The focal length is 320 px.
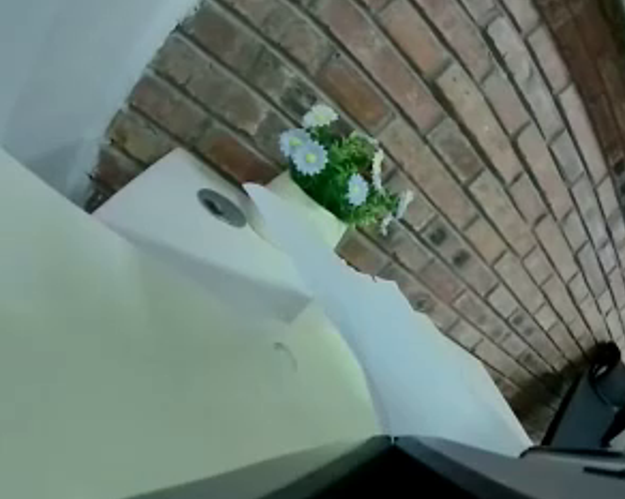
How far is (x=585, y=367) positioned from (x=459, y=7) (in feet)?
3.894

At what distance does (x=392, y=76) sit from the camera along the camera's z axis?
0.416 metres

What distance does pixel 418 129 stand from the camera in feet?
1.492

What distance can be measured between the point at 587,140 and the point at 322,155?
538mm

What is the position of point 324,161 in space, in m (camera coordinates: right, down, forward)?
(0.011, -0.094, 0.345)

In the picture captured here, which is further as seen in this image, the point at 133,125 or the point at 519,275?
the point at 519,275

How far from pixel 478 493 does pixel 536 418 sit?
1348mm

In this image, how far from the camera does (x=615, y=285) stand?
0.671 meters

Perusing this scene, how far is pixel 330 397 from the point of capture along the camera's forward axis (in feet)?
0.838

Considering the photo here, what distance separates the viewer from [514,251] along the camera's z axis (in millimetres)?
578

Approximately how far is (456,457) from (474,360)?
71.8cm

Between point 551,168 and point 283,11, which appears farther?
point 551,168

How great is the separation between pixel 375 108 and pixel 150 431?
1.459ft

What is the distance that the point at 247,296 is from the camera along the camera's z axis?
29.0 cm

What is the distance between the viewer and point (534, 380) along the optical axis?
82.0cm

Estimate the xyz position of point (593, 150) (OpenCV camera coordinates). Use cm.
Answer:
(54.4, -21.0, 48.0)

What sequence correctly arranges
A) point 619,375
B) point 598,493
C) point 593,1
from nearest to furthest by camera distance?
point 598,493
point 593,1
point 619,375

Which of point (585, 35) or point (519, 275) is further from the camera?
point (519, 275)

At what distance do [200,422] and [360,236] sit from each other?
0.409 metres

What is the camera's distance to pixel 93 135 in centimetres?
40.5

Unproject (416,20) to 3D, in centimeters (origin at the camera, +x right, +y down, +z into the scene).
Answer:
(12.8, -31.8, 38.0)

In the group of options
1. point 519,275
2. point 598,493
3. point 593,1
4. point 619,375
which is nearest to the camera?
point 598,493

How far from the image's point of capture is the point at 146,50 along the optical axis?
364 millimetres
